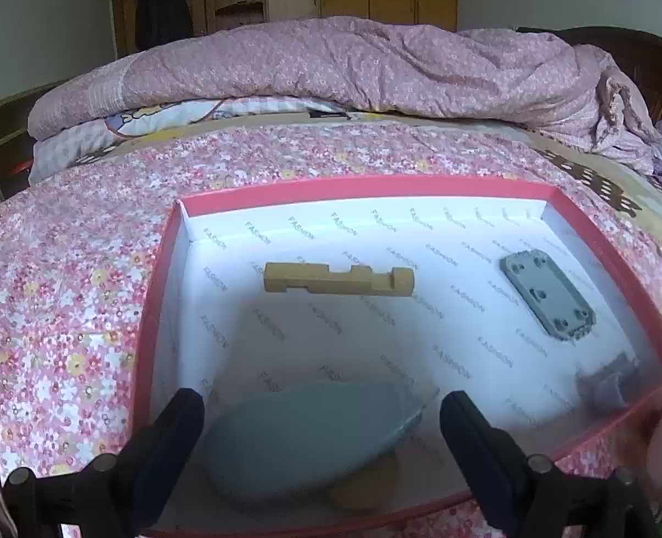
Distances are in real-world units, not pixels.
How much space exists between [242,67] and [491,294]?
637 millimetres

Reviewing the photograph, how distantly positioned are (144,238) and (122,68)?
2.118 ft

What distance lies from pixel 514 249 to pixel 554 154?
52.5cm

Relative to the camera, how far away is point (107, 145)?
0.571 meters

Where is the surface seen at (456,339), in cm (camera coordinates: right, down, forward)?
(6.3, 3.4, 15.7)

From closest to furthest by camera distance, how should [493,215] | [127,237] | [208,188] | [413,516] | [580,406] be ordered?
1. [413,516]
2. [580,406]
3. [127,237]
4. [493,215]
5. [208,188]

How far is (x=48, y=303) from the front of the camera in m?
0.161

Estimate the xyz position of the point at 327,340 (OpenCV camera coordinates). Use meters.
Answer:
(-0.001, 0.033, 0.153)

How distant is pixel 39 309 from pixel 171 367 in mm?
122

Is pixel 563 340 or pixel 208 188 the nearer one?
pixel 563 340

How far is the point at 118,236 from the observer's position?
0.703ft

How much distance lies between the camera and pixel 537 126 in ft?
2.199

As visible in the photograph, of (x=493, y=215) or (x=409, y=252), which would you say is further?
(x=493, y=215)

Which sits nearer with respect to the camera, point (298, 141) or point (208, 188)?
point (208, 188)

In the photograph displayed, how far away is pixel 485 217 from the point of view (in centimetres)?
23.6

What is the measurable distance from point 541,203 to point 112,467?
30.8 centimetres

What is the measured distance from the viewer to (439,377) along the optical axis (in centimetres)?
14.2

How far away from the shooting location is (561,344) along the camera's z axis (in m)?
0.157

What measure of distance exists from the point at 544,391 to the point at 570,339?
4.6cm

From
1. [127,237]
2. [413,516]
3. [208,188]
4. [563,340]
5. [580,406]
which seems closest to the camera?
[413,516]

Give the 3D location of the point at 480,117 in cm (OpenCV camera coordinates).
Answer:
(31.8, -33.0, 61.5)

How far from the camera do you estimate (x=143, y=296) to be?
16.8 centimetres

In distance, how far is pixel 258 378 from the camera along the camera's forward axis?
137mm
